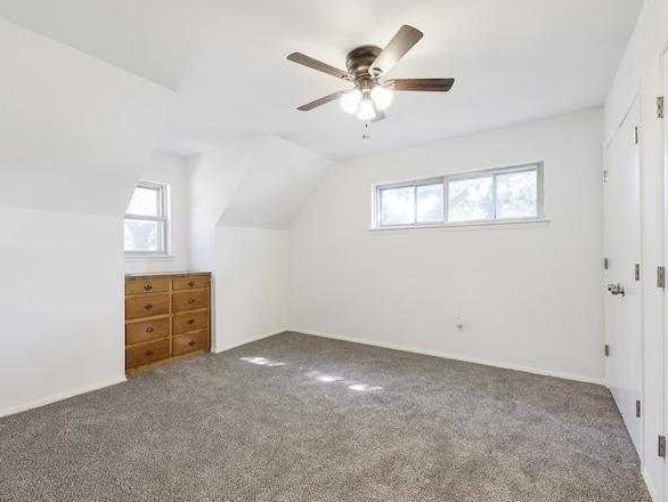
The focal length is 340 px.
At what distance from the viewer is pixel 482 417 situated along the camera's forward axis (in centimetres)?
241

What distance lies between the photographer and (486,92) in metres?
2.69

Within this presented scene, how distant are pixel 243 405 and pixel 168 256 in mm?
2353

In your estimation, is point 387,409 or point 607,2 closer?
point 607,2

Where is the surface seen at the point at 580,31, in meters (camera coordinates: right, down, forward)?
(1.39, -1.24, 1.96)

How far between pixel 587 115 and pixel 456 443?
2.94 metres

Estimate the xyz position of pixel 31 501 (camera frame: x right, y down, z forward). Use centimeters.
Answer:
(-143, 118, 158)

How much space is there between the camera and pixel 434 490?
1676mm

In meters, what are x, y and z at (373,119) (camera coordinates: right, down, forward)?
(0.26, -0.89, 2.30)

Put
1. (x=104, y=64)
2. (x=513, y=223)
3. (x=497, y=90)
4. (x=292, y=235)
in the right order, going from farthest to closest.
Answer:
(x=292, y=235)
(x=513, y=223)
(x=497, y=90)
(x=104, y=64)

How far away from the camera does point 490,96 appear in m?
2.75

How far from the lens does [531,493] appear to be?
166 cm

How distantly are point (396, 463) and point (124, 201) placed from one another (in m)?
2.98

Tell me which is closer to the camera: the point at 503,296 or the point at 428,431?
the point at 428,431

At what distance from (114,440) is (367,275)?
9.79 ft

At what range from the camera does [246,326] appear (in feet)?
14.5

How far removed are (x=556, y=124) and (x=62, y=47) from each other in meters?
3.84

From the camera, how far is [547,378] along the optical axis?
10.2ft

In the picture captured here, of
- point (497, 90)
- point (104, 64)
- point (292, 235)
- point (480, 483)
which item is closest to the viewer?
point (480, 483)

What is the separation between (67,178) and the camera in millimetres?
2594

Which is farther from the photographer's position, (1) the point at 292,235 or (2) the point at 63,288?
(1) the point at 292,235

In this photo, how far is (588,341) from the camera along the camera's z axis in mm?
3038

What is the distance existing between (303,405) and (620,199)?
8.55 ft
